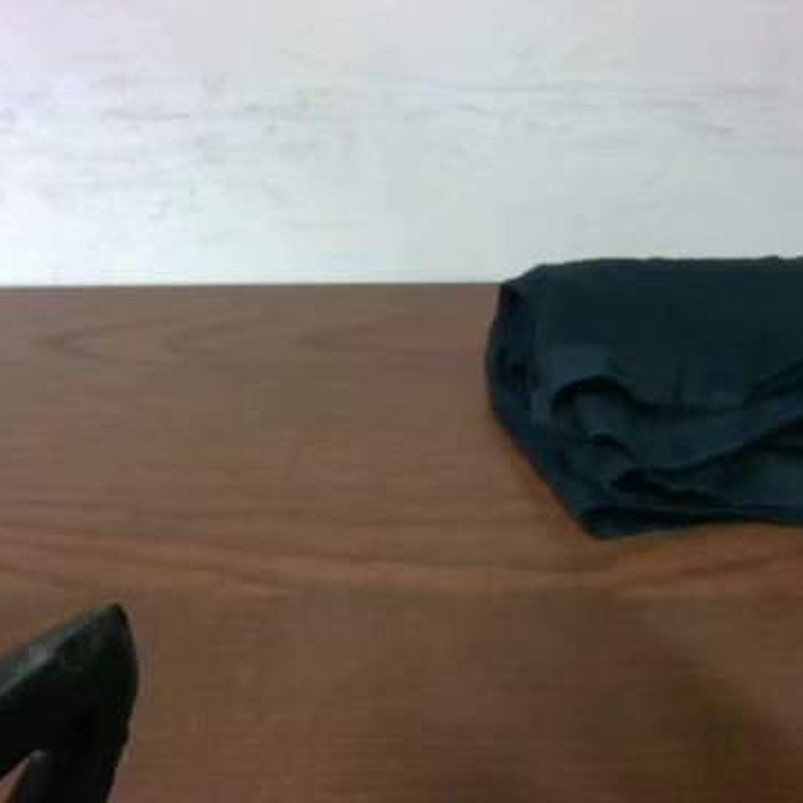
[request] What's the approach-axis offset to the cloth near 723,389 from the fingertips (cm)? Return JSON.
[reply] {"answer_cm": 29.3}
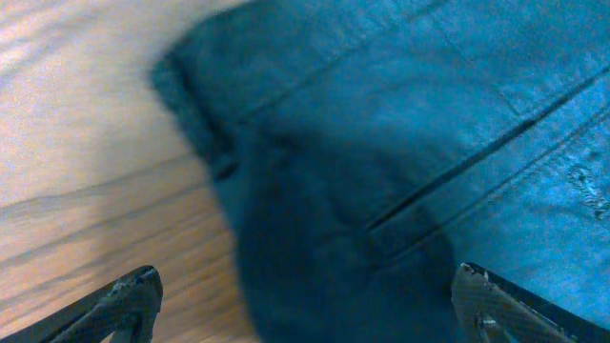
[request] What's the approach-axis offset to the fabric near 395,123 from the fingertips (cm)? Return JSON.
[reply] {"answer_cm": 5.0}
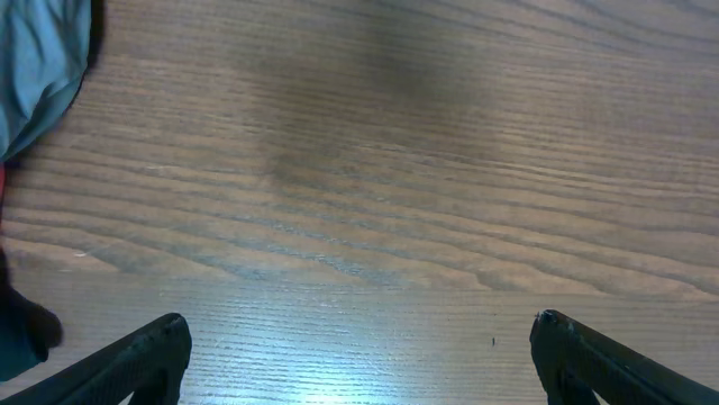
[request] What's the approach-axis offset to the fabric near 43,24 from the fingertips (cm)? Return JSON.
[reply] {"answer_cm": 15.3}
